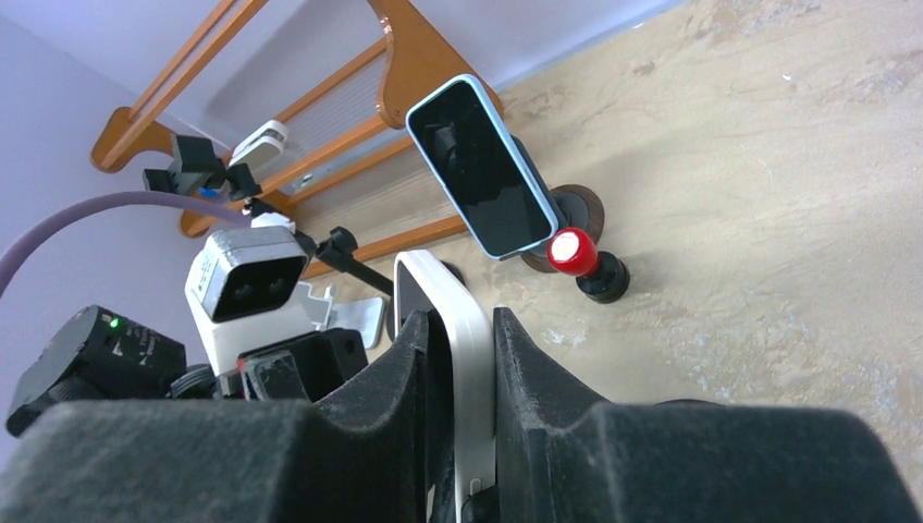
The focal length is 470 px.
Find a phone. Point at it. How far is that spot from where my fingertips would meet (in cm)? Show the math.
Where the fingertips would meet: at (465, 317), depth ≈ 15.0 cm
Phone: at (476, 160), depth ≈ 39.0 cm
Forward = object depth − fingertip depth = 39.0 − 15.0 = 24.0 cm
Right of the fingertips ≈ 0.6 cm
Down from the fingertips ≈ -10.5 cm
Straight-line distance = √(forward² + right² + down²) = √(24.0² + 0.6² + (-10.5)²) = 26.2 cm
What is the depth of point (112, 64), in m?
0.703
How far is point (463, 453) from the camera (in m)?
0.124
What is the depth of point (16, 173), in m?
0.626
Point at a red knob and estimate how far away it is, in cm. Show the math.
Pixel: (571, 247)
Edge pixels: (548, 251), (597, 251)
Span in the image = 597 − 548 = 49 px
Physical span ≈ 3.6 cm
Depth = focal length × physical span / span in the image = 470 × 3.6 / 49 = 34.5 cm
